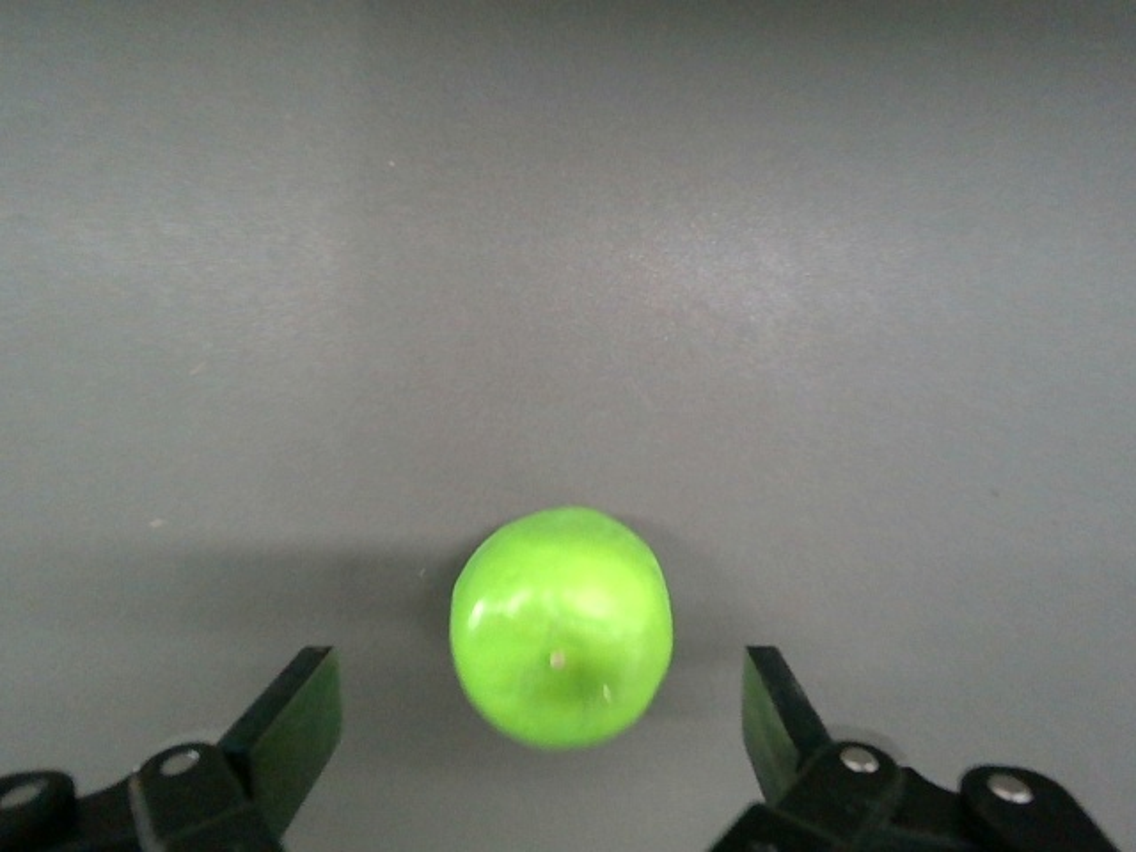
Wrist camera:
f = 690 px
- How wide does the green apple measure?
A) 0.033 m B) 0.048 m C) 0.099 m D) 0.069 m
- D
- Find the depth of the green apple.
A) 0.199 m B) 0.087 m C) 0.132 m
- A
